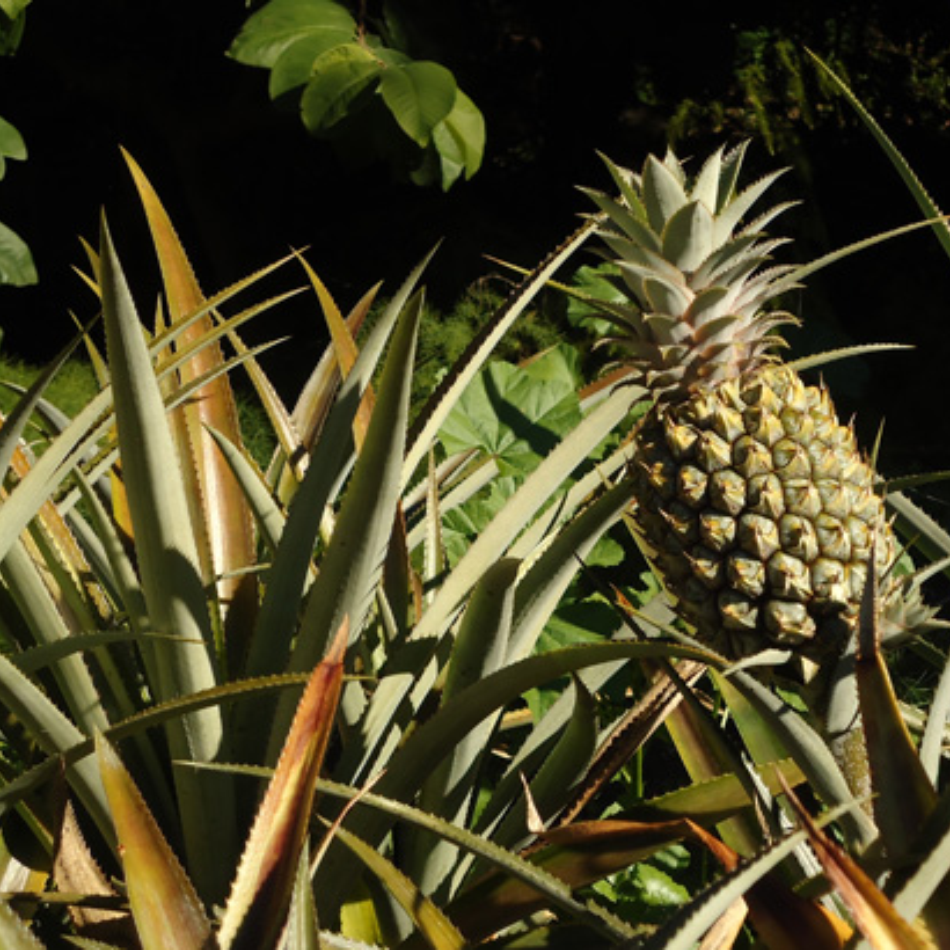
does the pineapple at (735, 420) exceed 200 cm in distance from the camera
no

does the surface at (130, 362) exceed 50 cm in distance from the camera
yes

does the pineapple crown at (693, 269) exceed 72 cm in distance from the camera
yes

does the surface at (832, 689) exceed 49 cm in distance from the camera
yes

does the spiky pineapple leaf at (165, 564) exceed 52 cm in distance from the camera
yes

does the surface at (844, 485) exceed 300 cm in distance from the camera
no

